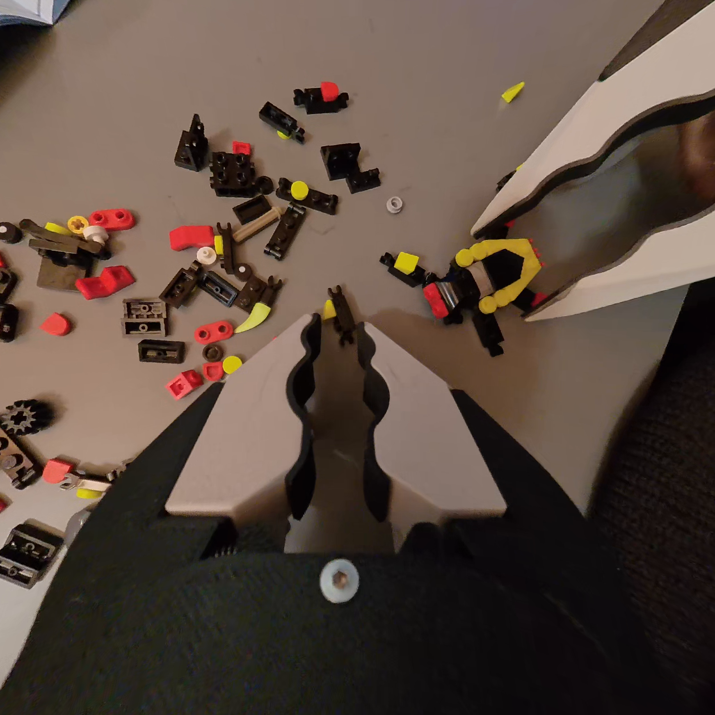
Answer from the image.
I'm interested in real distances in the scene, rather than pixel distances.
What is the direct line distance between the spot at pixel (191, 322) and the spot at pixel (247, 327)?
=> 0.9 inches
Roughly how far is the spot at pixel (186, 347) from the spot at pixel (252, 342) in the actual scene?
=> About 1.1 inches.
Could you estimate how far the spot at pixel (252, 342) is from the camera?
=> 5.7 inches or so.
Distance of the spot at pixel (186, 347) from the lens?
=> Around 5.4 inches.
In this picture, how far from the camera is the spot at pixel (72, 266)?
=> Its depth is about 5.0 inches.
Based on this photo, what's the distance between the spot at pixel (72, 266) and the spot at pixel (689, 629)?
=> My estimate is 11.0 inches.
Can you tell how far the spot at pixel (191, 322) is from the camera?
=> About 5.5 inches.
